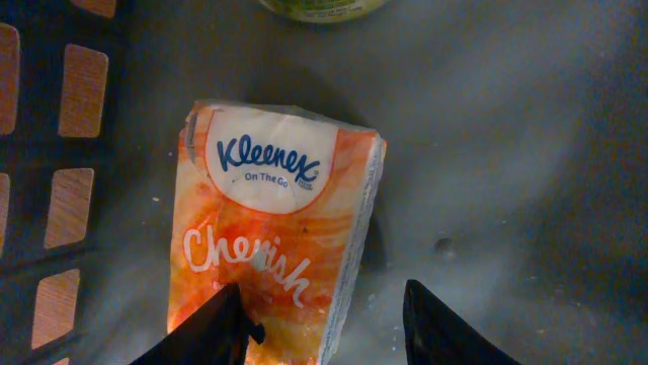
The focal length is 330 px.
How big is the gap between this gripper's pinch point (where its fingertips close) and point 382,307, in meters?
0.027

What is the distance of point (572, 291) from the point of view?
0.316 feet

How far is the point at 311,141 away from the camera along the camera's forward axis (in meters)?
0.080

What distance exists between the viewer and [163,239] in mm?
126

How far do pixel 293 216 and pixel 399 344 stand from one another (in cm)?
6.4

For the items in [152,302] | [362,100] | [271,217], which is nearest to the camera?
[271,217]

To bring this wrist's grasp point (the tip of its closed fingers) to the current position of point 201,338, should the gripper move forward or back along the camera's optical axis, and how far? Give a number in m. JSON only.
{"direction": "back", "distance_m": 0.027}

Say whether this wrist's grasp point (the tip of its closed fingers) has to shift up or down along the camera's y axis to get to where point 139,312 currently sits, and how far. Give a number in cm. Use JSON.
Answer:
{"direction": "down", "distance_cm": 1.9}

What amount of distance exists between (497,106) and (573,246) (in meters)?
0.046

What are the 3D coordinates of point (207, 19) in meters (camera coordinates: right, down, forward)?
(-0.040, -0.055, 0.109)

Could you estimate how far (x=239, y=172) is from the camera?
0.085m

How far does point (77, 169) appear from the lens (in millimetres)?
102

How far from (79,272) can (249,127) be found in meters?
0.085

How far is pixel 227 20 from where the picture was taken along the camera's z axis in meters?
0.108

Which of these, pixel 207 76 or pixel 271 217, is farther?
pixel 207 76

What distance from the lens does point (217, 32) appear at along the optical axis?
110 millimetres

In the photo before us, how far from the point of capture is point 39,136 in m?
0.090

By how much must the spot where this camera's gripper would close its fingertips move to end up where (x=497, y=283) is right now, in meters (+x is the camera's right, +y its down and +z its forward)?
(0.054, -0.003, 0.006)

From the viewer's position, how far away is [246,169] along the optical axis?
3.31 inches

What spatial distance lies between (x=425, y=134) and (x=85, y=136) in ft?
0.345

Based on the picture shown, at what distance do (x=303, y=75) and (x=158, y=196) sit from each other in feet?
0.229

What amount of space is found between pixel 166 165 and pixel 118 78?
1.27 inches

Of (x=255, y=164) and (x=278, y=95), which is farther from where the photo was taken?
(x=278, y=95)

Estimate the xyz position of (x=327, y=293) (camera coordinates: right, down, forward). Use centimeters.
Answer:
(0.1, 2.8, 8.3)

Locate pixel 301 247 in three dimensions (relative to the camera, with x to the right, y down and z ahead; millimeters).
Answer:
(-6, 16, 82)

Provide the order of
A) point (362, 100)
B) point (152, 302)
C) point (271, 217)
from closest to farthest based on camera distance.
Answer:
point (271, 217) → point (362, 100) → point (152, 302)
